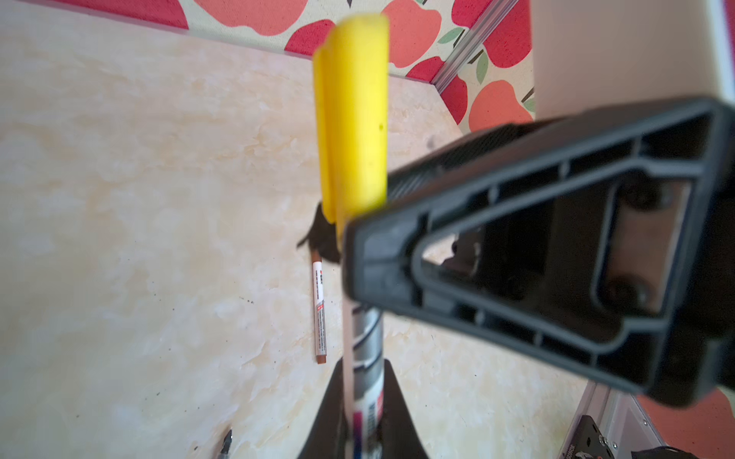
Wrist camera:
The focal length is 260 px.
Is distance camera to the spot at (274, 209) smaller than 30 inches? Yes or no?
Yes

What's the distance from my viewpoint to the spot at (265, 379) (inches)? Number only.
9.3

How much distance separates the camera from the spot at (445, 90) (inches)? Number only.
29.6

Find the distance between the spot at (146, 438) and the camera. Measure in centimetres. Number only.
18.6

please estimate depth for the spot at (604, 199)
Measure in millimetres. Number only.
62

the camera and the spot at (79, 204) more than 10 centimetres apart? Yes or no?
Yes

